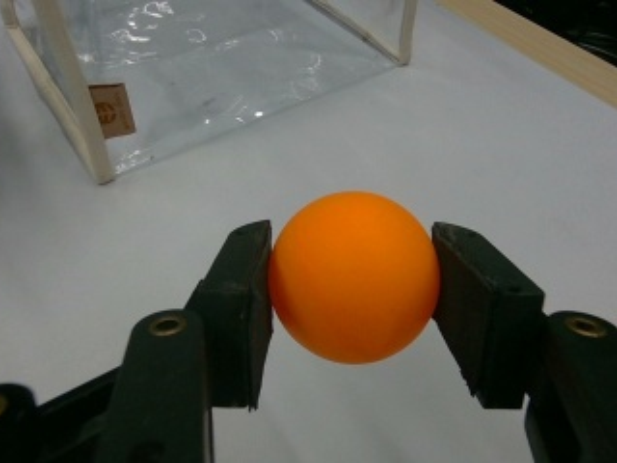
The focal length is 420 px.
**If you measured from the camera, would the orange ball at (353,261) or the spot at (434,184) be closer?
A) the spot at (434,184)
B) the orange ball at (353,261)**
B

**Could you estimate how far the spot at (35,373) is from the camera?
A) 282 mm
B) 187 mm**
B

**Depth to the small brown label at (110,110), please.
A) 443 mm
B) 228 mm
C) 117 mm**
B

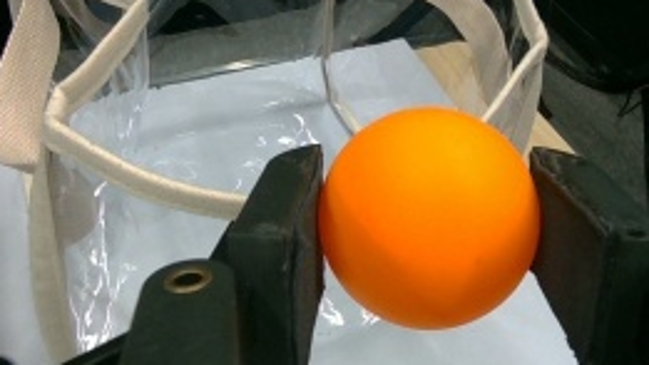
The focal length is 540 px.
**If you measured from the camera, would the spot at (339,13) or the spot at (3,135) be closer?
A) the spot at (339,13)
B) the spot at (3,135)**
B

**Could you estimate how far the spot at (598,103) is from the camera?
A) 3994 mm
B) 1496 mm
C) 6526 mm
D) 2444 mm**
B

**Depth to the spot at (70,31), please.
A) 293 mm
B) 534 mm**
A

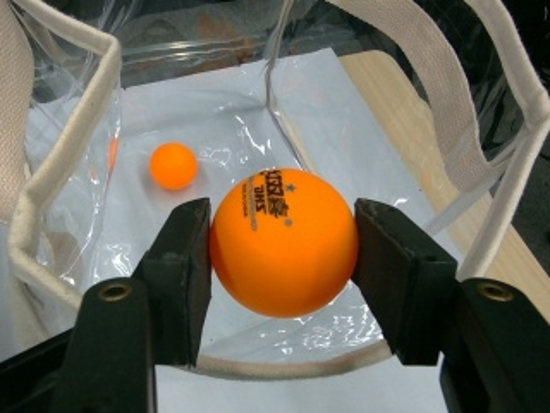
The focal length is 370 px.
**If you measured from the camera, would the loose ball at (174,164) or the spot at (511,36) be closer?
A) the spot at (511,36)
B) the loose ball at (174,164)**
A

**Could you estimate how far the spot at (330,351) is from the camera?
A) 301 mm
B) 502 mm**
A

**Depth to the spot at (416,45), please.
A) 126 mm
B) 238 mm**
B

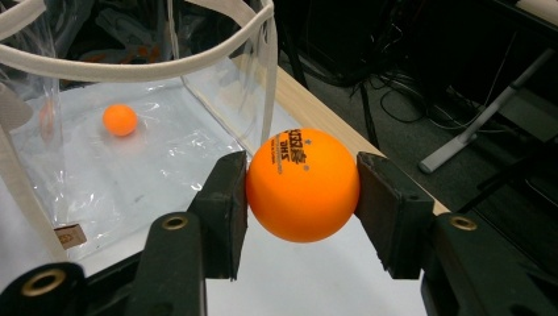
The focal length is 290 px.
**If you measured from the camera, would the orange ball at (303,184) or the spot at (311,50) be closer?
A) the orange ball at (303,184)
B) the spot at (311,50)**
A

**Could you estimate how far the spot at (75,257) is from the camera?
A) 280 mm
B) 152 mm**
A

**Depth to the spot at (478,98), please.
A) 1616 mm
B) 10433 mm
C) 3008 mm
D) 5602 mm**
A

